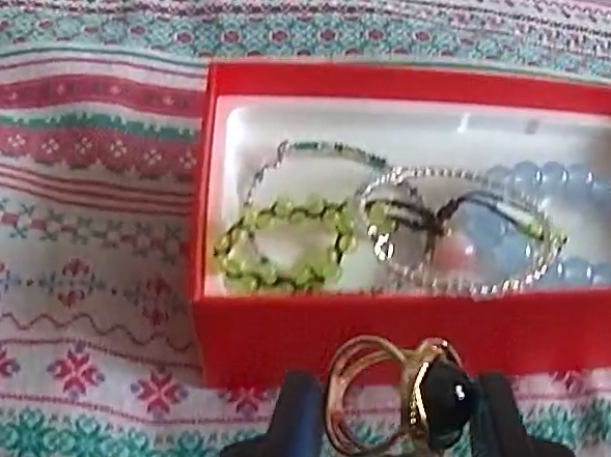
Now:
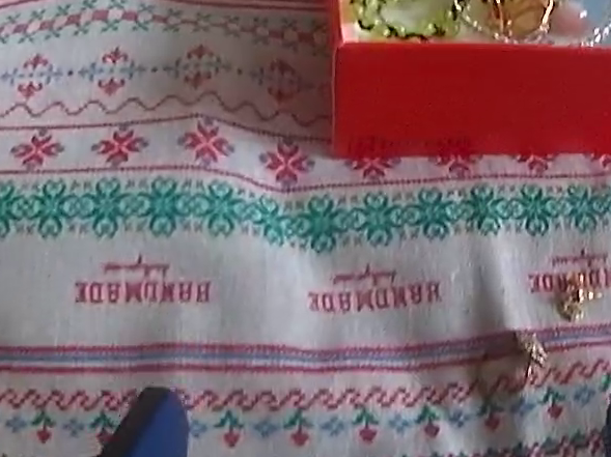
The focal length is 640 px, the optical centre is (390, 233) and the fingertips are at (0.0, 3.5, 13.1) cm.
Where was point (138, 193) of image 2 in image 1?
[6, 423]
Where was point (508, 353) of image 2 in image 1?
out of view
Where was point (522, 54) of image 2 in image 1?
[395, 305]
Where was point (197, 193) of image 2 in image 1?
[64, 428]
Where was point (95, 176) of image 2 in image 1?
out of view
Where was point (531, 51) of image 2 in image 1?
[405, 302]
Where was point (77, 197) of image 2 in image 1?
out of view
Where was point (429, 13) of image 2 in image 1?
[304, 254]
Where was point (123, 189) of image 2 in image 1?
out of view
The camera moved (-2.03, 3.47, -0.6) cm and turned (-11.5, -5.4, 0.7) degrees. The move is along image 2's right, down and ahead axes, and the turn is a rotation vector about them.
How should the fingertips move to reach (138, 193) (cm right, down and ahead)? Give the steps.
Match in image 1: (6, 423)
Lens distortion: too large to triangulate
Depth by eye ≈ 17.5 cm
Right of the camera ≈ -7.3 cm
Down from the camera ≈ -1.2 cm
From the fingertips = (right, down, depth) − fingertips = (-7.3, -1.2, 17.5) − (0.0, 3.5, 13.1) = (-7.3, -4.7, 4.4) cm
Would closing now pinch that exact spot? no
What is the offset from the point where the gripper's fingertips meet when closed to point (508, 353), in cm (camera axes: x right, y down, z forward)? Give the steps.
Match in image 1: out of view, so can't triangulate
Depth by eye ≈ 18.2 cm
Right of the camera = (x − centre x) × depth / focal length = (508 − 390) × 18.2 / 640 = 3.4 cm
Down from the camera = (y − centre y) × depth / focal length = (353 − 233) × 18.2 / 640 = 3.4 cm
From the fingertips = (right, down, depth) − fingertips = (3.4, 3.4, 18.2) − (0.0, 3.5, 13.1) = (3.4, -0.1, 5.1) cm
Would closing now pinch that exact spot? no
